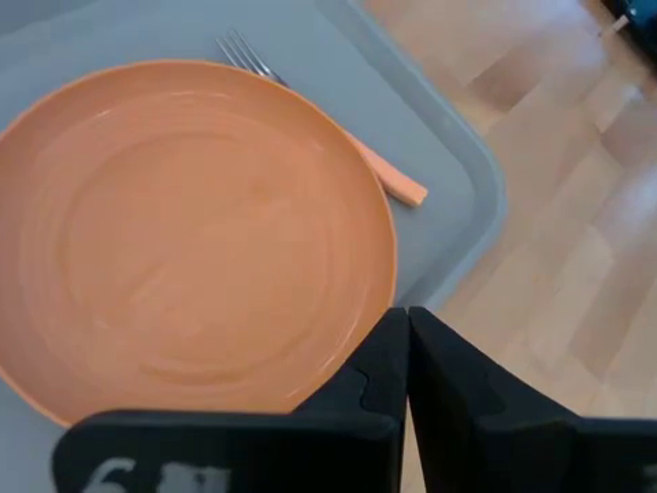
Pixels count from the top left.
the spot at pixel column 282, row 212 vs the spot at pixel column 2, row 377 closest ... the spot at pixel column 2, row 377
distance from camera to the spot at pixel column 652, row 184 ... 50 cm
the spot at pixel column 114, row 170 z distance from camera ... 30 cm
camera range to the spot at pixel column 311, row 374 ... 29 cm
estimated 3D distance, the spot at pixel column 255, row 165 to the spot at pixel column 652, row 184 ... 47 cm
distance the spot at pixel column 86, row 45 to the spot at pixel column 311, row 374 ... 28 cm
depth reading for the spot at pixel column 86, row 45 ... 33 cm
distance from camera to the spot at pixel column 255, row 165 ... 34 cm
